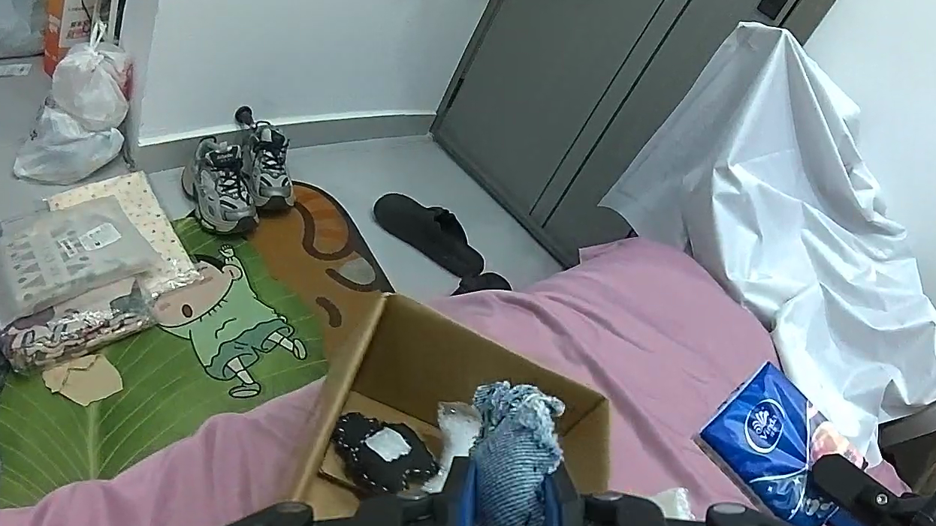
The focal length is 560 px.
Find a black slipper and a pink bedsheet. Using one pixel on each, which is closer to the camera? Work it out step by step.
Black slipper: pixel (434, 230), depth ≈ 112.6 cm
Pink bedsheet: pixel (635, 322), depth ≈ 53.6 cm
Compare the depths: 53.6 < 112.6
Closer to the camera: pink bedsheet
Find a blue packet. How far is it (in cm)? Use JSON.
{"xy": [768, 434], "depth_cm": 20.9}
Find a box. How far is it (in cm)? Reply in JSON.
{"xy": [409, 359], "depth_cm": 31.8}
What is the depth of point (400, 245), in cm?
114.8
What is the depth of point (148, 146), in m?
0.903
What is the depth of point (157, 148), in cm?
92.0
